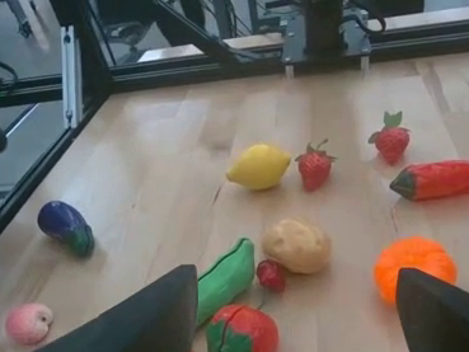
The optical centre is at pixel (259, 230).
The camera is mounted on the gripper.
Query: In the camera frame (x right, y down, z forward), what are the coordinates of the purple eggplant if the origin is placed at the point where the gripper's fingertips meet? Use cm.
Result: (-19.1, -2.0, 26.9)
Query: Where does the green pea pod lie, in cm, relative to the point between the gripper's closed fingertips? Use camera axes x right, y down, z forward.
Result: (-3.3, 2.0, 19.0)
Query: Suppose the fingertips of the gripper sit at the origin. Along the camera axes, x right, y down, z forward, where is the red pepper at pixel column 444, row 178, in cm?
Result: (14.8, -5.9, 23.8)
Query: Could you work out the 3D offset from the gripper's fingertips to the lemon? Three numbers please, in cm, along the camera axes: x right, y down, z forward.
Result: (-1.1, -7.3, 29.0)
